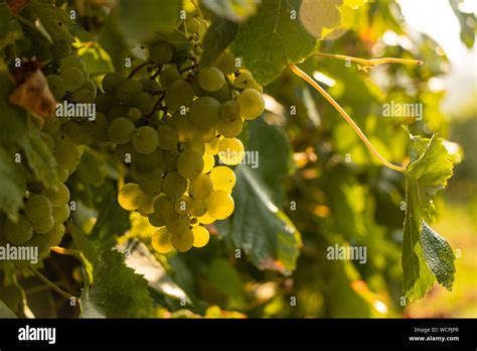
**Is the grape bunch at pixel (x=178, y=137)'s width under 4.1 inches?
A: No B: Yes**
B

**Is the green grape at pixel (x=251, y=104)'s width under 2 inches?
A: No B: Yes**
B

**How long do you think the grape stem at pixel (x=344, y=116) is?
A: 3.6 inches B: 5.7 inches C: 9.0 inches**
A

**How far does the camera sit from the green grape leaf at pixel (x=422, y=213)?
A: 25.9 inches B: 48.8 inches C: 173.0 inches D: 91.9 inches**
A

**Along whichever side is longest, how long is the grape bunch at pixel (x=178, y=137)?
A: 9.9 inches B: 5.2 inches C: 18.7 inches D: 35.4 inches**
B

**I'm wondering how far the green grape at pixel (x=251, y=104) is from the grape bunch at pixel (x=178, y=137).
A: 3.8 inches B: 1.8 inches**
B

